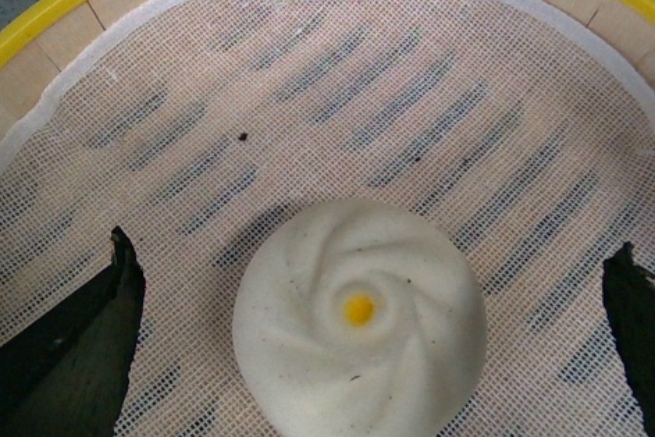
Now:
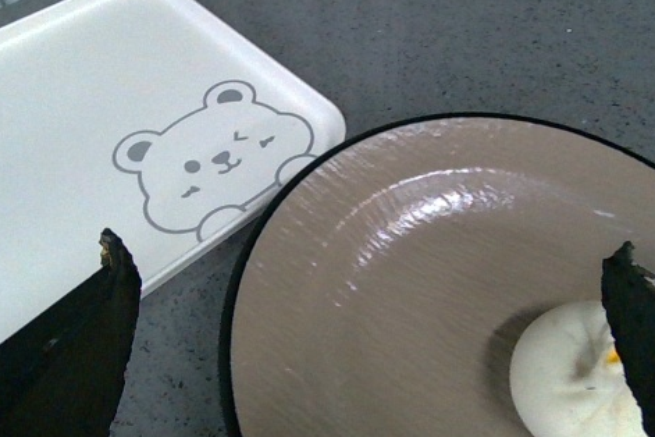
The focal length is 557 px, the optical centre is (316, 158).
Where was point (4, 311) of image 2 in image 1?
out of view
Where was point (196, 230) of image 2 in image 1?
out of view
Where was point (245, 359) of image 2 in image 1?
out of view
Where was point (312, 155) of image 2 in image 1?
out of view
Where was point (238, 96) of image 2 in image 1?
out of view
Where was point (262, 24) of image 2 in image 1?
out of view
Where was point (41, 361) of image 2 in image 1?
on the gripper
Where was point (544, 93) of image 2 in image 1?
out of view
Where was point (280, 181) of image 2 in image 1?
out of view
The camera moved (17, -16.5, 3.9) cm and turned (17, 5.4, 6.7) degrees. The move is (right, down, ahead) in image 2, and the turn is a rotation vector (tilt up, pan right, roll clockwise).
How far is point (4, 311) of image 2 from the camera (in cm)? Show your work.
In image 1: out of view, so can't triangulate
Depth by eye ≈ 27.5 cm
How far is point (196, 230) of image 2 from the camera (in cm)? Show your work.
In image 1: out of view, so can't triangulate
Depth by eye ≈ 30.3 cm
